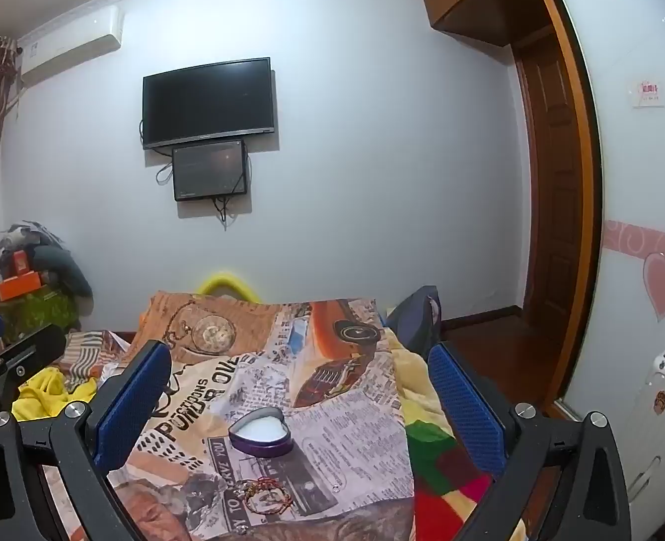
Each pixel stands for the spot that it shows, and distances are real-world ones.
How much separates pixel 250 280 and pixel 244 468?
1.355m

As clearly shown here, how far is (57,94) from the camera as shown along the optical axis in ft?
3.674

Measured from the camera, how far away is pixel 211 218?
60.91 inches

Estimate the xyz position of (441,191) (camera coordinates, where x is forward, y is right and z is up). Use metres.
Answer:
(1.747, 0.674, 0.468)

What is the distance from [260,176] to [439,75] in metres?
1.295

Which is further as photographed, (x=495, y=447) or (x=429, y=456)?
(x=429, y=456)

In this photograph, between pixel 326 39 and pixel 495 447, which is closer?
pixel 495 447

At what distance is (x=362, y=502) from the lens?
301mm

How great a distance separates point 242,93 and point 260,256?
892 millimetres

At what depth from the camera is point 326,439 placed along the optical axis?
1.461ft

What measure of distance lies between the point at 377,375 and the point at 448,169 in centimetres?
149.9

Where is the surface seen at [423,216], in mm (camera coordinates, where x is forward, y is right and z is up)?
(1763, 551, 318)

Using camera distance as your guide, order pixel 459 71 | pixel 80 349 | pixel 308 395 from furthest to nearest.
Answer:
pixel 459 71 → pixel 80 349 → pixel 308 395

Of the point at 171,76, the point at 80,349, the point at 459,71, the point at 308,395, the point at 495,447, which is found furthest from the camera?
the point at 459,71

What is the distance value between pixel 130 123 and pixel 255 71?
77.8 cm

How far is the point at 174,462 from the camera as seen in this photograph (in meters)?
0.331

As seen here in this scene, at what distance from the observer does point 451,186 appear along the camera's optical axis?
1753 millimetres

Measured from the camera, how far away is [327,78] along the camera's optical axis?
4.832 ft

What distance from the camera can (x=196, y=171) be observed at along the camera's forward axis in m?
1.402

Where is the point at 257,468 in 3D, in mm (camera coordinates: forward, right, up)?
(375, -102, -294)

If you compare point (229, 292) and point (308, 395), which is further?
point (229, 292)

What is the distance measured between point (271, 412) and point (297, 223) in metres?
1.260

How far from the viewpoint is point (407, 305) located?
1.705 meters
